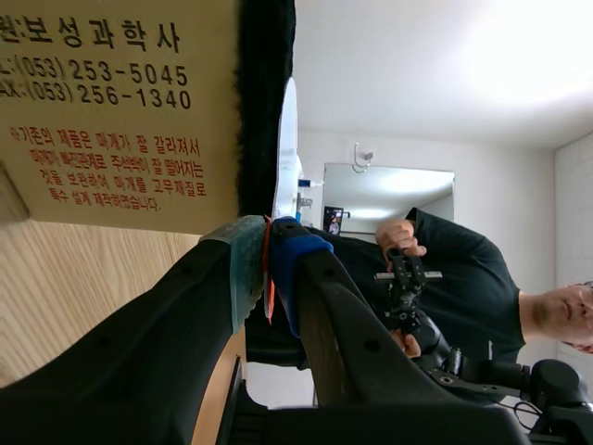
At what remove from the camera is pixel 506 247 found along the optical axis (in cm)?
237.9

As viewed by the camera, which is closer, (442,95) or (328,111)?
(442,95)

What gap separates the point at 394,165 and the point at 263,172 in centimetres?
248.6

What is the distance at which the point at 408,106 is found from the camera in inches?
80.71

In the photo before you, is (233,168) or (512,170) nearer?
(233,168)

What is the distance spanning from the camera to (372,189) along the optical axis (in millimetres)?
2587

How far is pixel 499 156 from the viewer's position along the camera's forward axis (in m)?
2.44

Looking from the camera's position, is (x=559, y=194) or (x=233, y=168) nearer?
(x=233, y=168)

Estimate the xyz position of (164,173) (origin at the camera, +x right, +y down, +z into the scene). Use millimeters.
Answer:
(-51, -17, 135)

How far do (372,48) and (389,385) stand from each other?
174.5 centimetres

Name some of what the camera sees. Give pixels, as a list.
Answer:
- flat white round disc [285,149]

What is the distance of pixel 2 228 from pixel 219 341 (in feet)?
0.41

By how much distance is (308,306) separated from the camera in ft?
0.30

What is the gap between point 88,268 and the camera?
0.710 feet

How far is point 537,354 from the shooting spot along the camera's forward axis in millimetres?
2272

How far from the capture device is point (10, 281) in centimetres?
16.4

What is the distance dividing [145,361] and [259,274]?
5.7 cm

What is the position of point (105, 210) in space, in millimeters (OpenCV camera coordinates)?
(-82, -4, 149)
